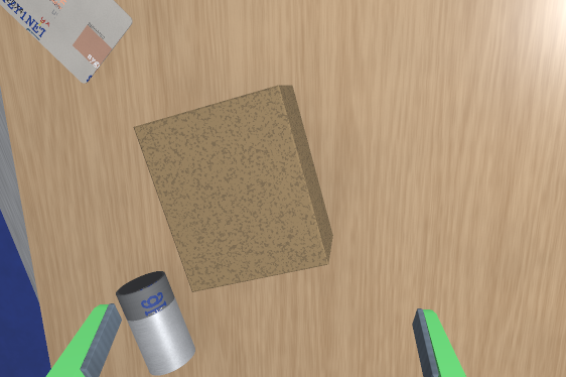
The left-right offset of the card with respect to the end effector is 144 mm to the left.
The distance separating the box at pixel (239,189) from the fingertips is 113 mm.
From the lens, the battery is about 266 mm away.
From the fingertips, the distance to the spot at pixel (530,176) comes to 201 mm.
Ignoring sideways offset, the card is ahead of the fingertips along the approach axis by 201 mm.
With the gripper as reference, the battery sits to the left.
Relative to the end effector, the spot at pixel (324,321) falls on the right.
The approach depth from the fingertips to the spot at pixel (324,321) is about 96 mm.
